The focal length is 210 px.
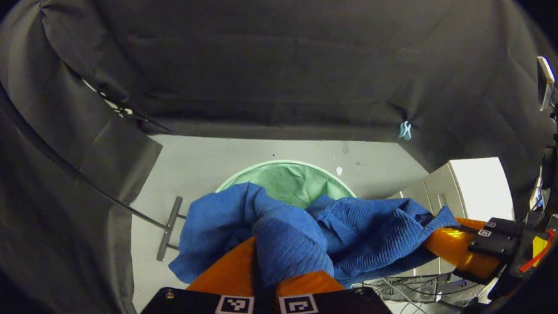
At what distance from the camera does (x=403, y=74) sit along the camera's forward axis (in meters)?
0.760

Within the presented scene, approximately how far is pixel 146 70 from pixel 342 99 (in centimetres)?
82.0

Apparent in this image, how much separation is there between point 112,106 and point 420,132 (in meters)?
1.723

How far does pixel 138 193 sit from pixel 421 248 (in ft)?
3.326

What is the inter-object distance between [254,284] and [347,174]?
1.014 m

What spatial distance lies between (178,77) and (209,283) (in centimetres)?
74.9

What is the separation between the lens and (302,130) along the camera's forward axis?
1.057 meters

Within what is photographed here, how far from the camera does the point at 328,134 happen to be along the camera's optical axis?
3.597 feet

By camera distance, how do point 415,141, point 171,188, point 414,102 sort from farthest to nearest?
point 415,141 → point 414,102 → point 171,188

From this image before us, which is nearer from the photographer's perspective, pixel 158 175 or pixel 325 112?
pixel 158 175

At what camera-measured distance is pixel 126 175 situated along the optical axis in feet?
2.464

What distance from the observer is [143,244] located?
659 mm

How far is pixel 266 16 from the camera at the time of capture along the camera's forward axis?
1.558 feet

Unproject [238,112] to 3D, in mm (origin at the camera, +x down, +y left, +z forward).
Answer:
(-220, 173, 867)

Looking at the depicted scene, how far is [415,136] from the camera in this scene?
118.8 centimetres

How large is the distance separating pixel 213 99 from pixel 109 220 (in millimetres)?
774

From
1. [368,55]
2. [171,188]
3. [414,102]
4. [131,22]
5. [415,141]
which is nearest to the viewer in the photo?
[131,22]

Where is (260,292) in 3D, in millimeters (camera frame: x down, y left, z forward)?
(79, 8, 85)

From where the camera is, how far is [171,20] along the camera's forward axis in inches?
16.30

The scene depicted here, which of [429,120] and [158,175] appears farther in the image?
[429,120]

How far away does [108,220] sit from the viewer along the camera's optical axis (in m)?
0.652

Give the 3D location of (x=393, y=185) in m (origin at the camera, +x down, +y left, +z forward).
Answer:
(0.188, -0.650, 1.046)

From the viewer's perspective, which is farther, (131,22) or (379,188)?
(379,188)
